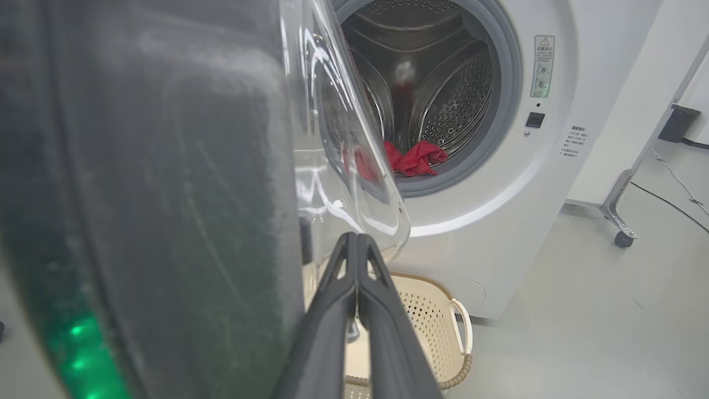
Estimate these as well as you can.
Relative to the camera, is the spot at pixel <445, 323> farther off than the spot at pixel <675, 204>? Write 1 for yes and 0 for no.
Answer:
0
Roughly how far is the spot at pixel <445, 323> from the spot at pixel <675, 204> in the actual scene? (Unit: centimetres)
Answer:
approx 165.2cm
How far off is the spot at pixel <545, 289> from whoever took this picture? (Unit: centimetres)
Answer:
Approximately 75.6cm.
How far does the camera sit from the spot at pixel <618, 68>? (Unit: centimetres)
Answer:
I'd say 35.8cm.
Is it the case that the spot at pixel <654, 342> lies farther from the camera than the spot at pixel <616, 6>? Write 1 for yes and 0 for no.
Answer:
1
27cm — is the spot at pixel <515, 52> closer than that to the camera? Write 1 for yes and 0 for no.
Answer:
0
